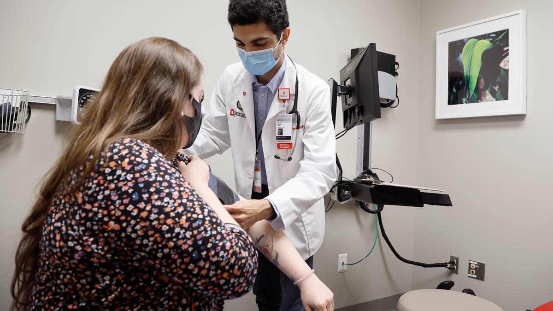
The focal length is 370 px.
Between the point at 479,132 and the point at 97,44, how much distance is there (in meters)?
2.33

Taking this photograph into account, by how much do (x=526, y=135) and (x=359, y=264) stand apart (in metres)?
1.34

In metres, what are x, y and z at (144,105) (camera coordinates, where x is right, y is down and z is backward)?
(-0.27, -0.10, -0.76)

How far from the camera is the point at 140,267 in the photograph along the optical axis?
0.68 meters

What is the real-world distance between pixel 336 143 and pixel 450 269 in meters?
1.18

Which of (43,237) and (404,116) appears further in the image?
(404,116)

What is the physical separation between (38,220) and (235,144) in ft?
2.81

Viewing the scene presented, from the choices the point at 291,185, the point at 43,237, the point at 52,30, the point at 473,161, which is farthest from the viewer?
the point at 473,161

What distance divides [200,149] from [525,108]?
6.38 feet

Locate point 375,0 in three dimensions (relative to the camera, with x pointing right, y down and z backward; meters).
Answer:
(0.72, -1.12, -2.66)

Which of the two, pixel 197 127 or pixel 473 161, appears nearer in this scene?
pixel 197 127

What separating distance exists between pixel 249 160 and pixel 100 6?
1.03 meters

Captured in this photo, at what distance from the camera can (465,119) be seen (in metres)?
2.51

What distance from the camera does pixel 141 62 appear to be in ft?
2.58

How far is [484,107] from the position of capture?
2.39 meters

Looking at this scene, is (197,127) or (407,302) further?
(407,302)

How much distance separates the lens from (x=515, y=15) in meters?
2.23

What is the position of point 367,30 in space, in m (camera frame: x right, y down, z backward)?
(0.64, -0.89, -2.61)

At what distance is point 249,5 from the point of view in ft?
4.17

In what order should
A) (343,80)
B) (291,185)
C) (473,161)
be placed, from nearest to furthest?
(291,185) → (343,80) → (473,161)

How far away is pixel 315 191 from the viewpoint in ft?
4.07

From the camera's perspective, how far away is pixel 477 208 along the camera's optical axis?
2.43 metres

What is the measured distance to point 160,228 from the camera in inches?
24.3
